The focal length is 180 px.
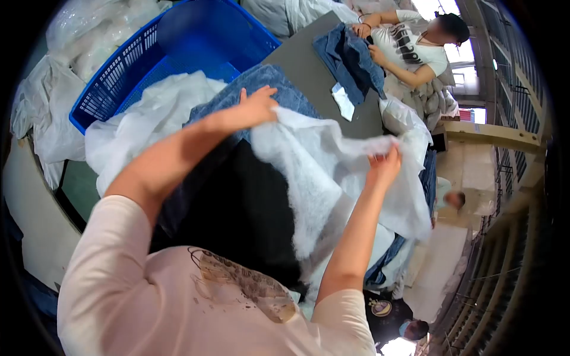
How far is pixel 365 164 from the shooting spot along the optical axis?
19.50 inches

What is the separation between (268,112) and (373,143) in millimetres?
266

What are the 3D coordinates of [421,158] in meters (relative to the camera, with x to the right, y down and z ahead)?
(0.720, -0.116, 0.727)

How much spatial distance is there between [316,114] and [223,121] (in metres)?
0.307

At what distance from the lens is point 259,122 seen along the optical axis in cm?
33.9

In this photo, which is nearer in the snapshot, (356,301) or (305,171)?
(356,301)

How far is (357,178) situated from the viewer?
1.775 feet

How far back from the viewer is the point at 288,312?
0.724 ft

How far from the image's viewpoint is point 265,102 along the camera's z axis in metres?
0.351

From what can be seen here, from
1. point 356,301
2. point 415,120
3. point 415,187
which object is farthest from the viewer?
point 415,120

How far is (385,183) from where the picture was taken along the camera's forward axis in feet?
1.205

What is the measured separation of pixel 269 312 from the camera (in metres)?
0.213

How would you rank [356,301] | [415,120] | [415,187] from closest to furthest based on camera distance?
[356,301] → [415,187] → [415,120]

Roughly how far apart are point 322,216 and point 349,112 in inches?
20.16

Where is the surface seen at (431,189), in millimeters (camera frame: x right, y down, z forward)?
(906, 54, 819)

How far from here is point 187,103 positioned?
2.550 ft

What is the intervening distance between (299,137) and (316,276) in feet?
1.386

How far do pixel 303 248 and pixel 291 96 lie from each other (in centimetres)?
40.1

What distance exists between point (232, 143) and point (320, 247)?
36.4 centimetres

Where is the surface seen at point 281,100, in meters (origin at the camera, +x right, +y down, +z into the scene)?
(-0.002, -0.208, 0.441)

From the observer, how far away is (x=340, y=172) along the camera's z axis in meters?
0.538
